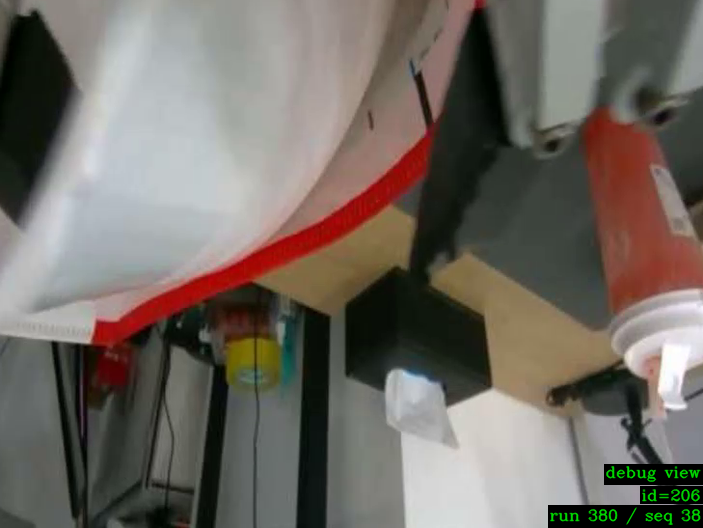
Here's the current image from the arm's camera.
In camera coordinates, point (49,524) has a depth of 2.3 m.
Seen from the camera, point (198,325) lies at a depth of 1.2 m.
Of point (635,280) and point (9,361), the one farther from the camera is point (9,361).
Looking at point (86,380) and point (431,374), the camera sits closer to point (431,374).
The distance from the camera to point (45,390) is 2.5 m.
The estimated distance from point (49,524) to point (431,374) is 2.5 m.
